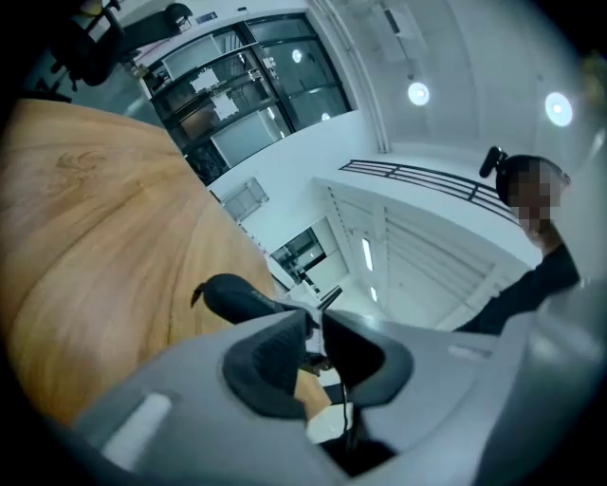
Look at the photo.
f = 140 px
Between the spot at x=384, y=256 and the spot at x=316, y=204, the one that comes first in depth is the spot at x=384, y=256.
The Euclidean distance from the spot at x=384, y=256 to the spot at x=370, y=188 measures six feet.
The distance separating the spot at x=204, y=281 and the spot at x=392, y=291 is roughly fourteen feet.
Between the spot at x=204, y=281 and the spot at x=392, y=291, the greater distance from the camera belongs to the spot at x=392, y=291.
